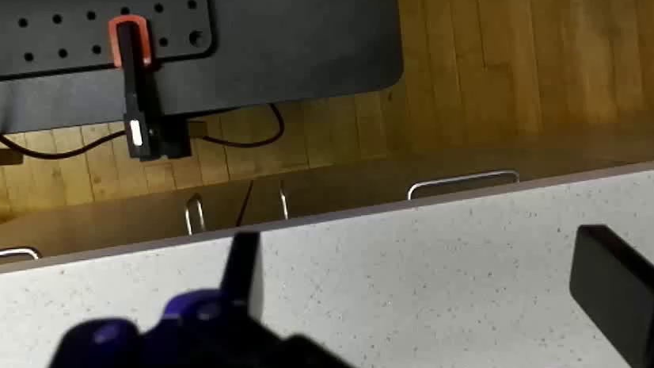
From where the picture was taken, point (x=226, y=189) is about 1038 millimeters away.
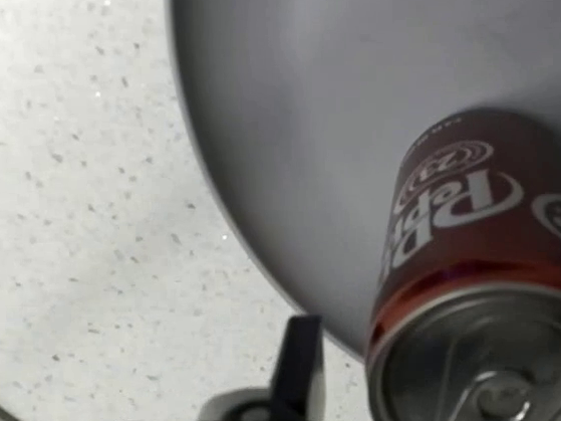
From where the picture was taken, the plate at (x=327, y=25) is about 220 millimeters away.
